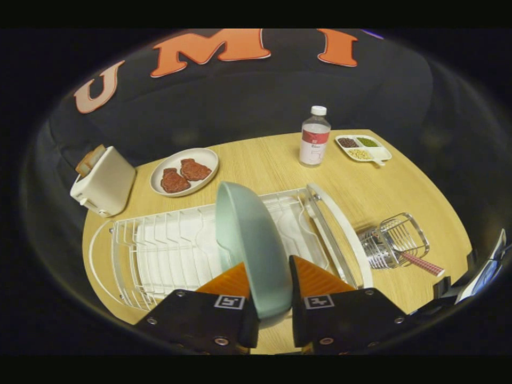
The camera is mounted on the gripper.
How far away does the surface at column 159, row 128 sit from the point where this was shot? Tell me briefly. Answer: The distance from the camera to the surface at column 159, row 128 is 506 millimeters.
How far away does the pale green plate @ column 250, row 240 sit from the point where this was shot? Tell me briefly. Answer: The distance from the camera to the pale green plate @ column 250, row 240 is 94 millimeters.
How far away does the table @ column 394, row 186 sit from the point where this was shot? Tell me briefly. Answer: The distance from the camera to the table @ column 394, row 186 is 352 millimeters.
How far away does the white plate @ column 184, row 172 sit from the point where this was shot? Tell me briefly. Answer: The distance from the camera to the white plate @ column 184, row 172 is 431 millimeters.
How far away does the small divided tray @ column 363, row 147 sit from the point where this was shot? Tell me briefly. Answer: The distance from the camera to the small divided tray @ column 363, row 147 is 428 millimeters.
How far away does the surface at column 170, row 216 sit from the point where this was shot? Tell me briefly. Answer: The distance from the camera to the surface at column 170, row 216 is 341 millimeters.
